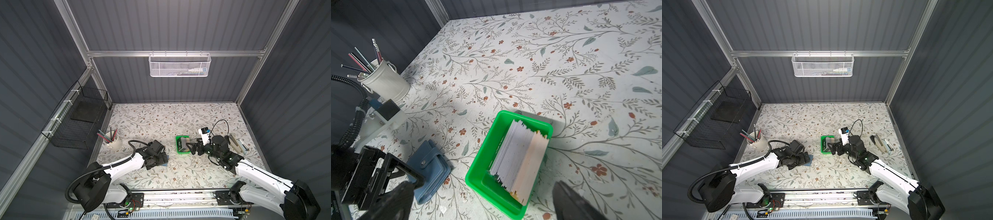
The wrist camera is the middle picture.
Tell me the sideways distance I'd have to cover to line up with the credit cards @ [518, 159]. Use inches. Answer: Estimate: 2.0 in right.
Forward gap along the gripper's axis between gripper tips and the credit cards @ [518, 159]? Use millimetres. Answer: Roughly 87 mm ahead of the tips.
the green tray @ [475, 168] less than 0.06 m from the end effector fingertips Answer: no
